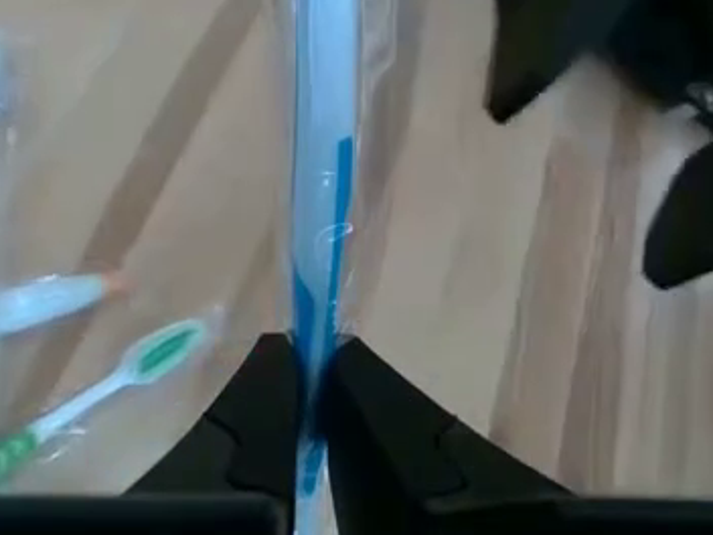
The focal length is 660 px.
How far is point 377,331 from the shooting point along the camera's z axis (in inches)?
11.32

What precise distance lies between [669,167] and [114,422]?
1.266ft

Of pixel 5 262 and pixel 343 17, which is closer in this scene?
pixel 343 17

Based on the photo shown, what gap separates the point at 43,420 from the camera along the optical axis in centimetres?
19.9

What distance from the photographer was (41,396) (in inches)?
7.94

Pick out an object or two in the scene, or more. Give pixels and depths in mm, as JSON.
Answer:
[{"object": "blue-and-white toothbrush", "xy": [314, 126], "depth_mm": 88}, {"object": "handle", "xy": [308, 317], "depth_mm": 97}]

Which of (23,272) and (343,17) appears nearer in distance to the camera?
(343,17)

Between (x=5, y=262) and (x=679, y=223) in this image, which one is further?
(x=5, y=262)

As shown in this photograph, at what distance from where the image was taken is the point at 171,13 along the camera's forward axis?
26.9cm

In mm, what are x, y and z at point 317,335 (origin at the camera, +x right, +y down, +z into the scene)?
(-6, 10, 98)

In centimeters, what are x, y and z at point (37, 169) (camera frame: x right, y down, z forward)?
(-11.3, -3.5, 21.9)

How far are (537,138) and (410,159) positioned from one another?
9.8 cm

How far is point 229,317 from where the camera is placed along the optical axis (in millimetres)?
249

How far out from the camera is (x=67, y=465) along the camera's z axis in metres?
0.202

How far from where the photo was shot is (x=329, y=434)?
0.092 m

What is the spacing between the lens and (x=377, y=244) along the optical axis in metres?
0.300

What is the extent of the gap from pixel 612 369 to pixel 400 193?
15.1 cm

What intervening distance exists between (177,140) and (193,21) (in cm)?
5.9
